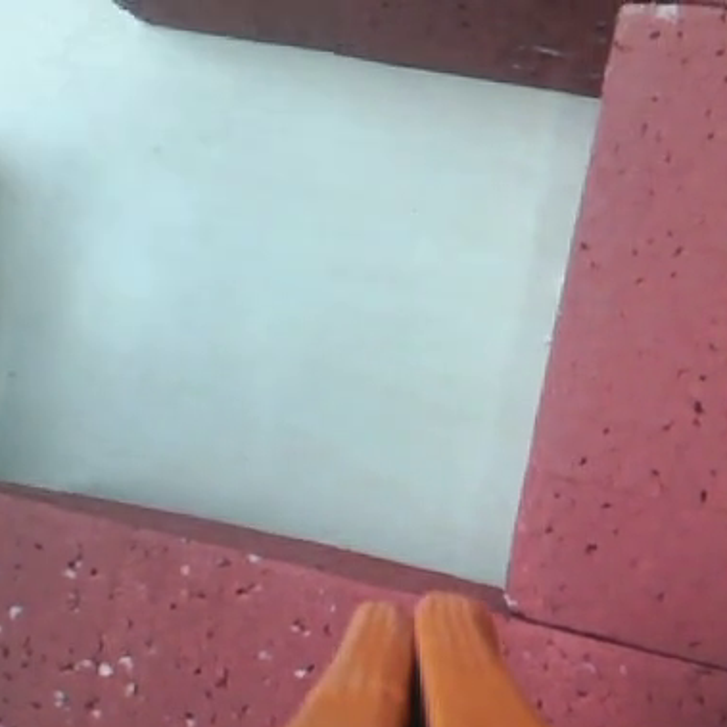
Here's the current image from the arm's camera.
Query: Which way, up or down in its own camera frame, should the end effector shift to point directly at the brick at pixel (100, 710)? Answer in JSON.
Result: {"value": "down"}
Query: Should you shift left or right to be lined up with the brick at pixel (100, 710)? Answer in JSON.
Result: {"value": "left"}
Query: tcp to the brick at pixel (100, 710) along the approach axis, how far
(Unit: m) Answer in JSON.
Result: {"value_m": 0.053}
